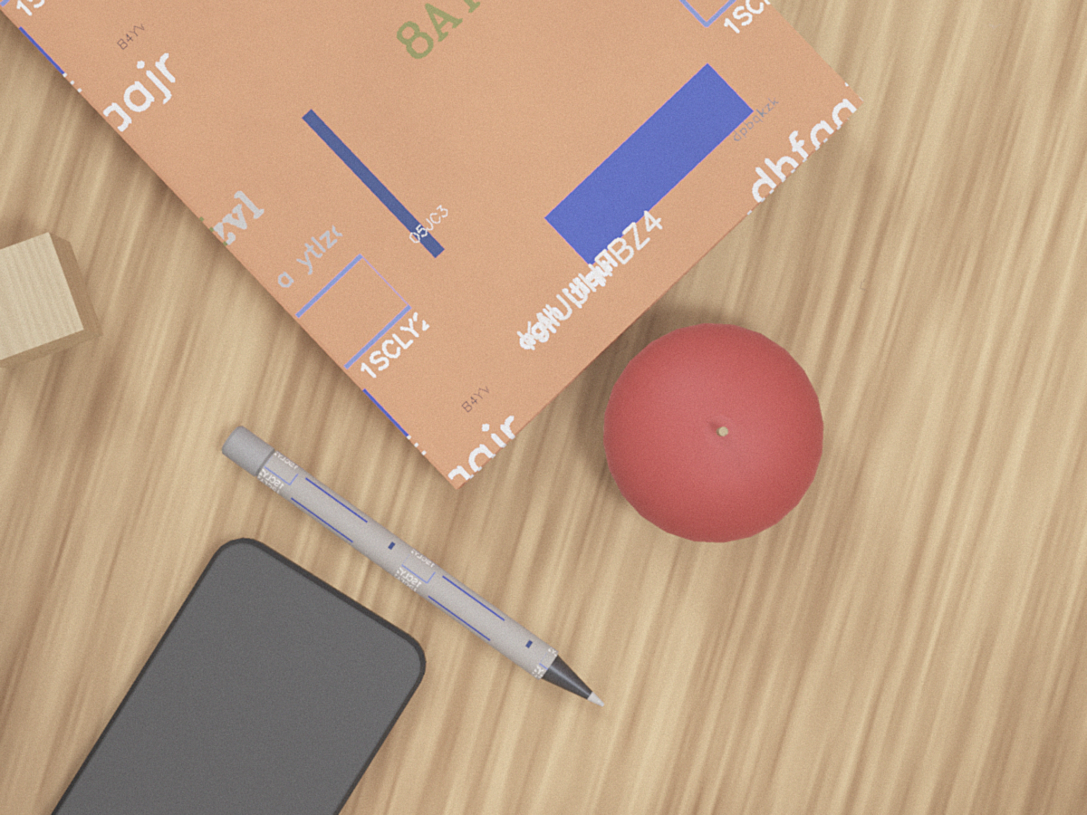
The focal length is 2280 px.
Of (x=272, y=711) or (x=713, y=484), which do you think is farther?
(x=272, y=711)

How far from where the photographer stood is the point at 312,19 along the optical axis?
0.66m

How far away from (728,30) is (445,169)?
0.09 metres

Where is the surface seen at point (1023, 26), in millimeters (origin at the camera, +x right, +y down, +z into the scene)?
(145, -115, 691)

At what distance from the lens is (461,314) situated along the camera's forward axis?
0.66 meters

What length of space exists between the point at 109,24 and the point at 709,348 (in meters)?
0.20

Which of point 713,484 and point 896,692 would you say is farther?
point 896,692

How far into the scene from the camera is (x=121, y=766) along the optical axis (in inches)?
26.69

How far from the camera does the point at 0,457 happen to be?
27.09 inches

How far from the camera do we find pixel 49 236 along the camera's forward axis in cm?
66.0

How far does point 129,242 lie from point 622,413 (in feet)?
0.54

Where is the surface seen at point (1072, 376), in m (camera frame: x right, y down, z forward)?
(0.160, -0.009, 0.689)

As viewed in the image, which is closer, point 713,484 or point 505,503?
point 713,484

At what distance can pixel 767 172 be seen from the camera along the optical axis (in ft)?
2.15

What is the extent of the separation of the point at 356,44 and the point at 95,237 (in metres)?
0.10

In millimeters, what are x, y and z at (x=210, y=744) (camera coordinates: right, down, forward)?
(-99, 100, 678)

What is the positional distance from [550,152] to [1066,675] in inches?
8.70

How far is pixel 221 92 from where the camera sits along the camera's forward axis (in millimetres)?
656

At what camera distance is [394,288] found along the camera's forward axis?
655 millimetres

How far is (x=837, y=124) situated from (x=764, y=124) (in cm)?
2.1

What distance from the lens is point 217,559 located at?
0.68 m
